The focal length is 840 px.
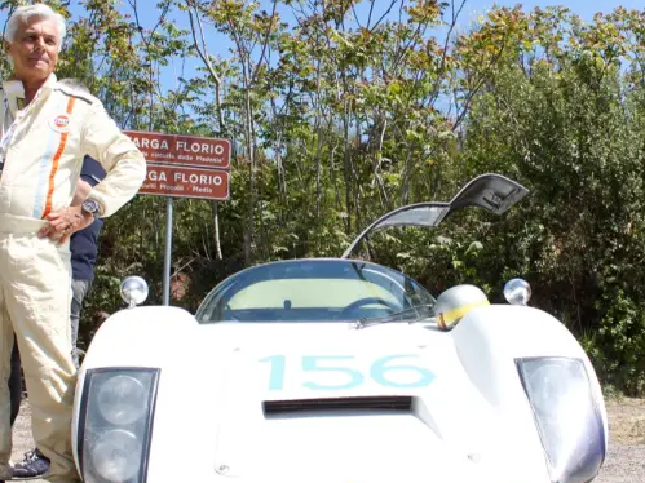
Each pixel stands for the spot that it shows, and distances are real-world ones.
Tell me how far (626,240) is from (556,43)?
411cm

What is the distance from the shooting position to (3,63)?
11.3 meters

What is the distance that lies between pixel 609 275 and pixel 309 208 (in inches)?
149

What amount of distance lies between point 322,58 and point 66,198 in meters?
7.33

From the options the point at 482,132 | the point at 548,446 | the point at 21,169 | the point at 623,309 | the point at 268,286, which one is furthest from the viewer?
the point at 482,132

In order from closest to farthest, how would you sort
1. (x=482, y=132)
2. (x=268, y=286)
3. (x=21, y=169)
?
(x=21, y=169), (x=268, y=286), (x=482, y=132)

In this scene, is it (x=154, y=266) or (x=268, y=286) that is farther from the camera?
(x=154, y=266)

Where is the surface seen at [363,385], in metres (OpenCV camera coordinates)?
(0.16, 0.54, 3.16)

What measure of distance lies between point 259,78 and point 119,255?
305cm

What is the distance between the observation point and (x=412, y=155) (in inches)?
422

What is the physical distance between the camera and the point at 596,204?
31.6 feet

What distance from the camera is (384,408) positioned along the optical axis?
3157 millimetres

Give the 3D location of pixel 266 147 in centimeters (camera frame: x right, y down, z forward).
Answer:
(-76, -128, 1154)

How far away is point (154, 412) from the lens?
3041 millimetres

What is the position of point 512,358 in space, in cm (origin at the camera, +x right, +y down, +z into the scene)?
(74, 46, 329)

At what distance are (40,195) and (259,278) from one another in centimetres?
135

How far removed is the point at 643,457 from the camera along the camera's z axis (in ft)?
15.6

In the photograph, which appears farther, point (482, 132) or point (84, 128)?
point (482, 132)

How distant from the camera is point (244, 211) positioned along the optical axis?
11593mm

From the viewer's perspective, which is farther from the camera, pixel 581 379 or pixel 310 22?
pixel 310 22

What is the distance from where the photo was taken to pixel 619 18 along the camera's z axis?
11.9m

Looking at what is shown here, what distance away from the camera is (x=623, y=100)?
10.4 metres

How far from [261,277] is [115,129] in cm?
115
